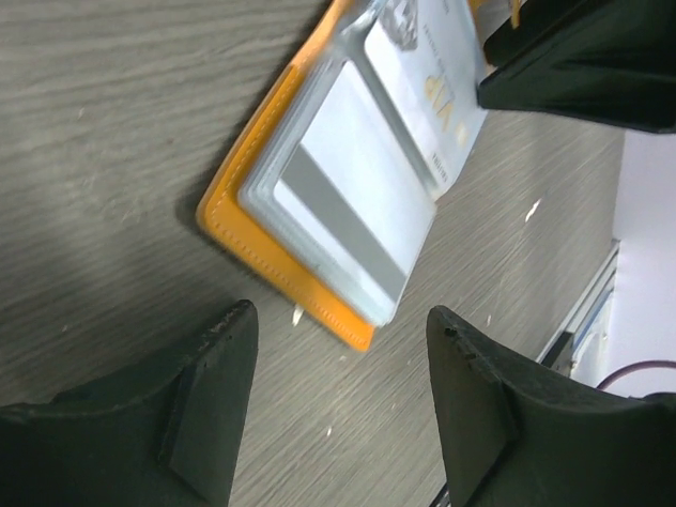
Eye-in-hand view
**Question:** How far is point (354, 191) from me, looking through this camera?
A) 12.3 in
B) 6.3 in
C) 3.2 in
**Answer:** B)

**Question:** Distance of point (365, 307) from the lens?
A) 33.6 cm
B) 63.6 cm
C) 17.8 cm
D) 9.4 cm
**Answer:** C)

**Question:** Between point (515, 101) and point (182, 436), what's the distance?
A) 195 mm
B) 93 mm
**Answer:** A)

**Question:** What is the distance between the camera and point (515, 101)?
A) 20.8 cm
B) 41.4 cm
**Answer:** A)

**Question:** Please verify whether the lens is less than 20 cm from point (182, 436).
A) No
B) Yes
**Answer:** B)

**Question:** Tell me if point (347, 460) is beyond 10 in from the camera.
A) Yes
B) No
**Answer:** B)

